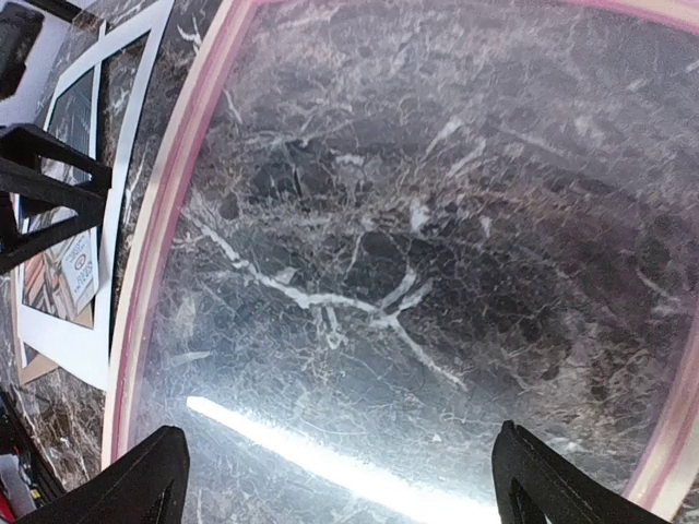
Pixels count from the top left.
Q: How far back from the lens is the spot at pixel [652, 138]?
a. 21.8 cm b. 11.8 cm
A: b.
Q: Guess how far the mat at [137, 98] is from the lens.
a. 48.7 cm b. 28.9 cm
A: b.
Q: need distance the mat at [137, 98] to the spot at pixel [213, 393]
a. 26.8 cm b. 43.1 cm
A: a.
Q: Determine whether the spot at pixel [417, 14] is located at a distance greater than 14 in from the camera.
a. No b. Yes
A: a.
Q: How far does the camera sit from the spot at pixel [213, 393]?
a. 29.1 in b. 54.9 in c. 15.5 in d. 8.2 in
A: d.
